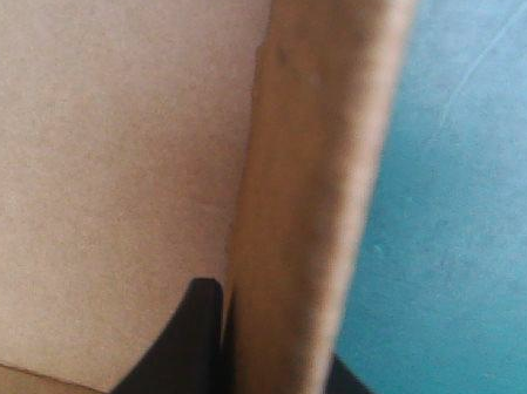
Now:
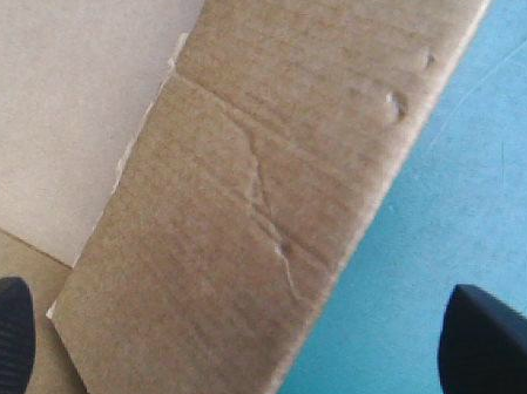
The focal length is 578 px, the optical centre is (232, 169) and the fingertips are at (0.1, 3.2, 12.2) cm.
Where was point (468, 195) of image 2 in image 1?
[494, 216]
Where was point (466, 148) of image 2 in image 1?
[483, 147]
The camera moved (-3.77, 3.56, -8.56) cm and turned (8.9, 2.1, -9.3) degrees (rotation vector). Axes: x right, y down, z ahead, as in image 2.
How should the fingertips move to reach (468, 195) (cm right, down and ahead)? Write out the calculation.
In image 1: (494, 216)
Lens distortion: small
With the camera's turn undone = (494, 216) rotated by (-8.9, -2.1, 9.3) degrees = (458, 348)
Shift in y = 348 - 195 = 153 px
Pixels from centre = 348 - 169 = 179 px
Depth = (focal length * move down - pixels from centre * move ahead) / shift = (578 * 3.56 - 179 * (-8.56)) / 153 = (2057.68 - (-1532.24)) / 153 = 3589.92 / 153 = 23.5 cm
Right of the camera = (x - centre x) * depth / focal length = (468 - 232) * 23.5 / 578 = 9.6 cm
Down from the camera = (y - centre y) * depth / focal length = (195 - 169) * 23.5 / 578 = 1.1 cm
Offset = (right, down, depth) - fingertips = (9.6, 1.1, 23.5) - (0.1, 3.2, 12.2) = (9.5, -2.1, 11.3) cm
Between the fingers? no
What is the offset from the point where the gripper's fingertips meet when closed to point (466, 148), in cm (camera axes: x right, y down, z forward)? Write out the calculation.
In image 1: (483, 147)
Lens distortion: small
With the camera's turn undone = (483, 147) rotated by (-8.9, -2.1, 9.3) degrees = (454, 276)
Shift in y = 276 - 148 = 128 px
Pixels from centre = 276 - 169 = 107 px
Depth = (focal length * move down - pixels from centre * move ahead) / shift = (578 * 3.56 - 107 * (-8.56)) / 128 = (2057.68 - (-915.92)) / 128 = 2973.6 / 128 = 23.2 cm
Right of the camera = (x - centre x) * depth / focal length = (466 - 232) * 23.2 / 578 = 9.4 cm
Down from the camera = (y - centre y) * depth / focal length = (148 - 169) * 23.2 / 578 = -0.8 cm
Offset = (right, down, depth) - fingertips = (9.4, -0.8, 23.2) - (0.1, 3.2, 12.2) = (9.3, -4.0, 11.0) cm
Between the fingers? no
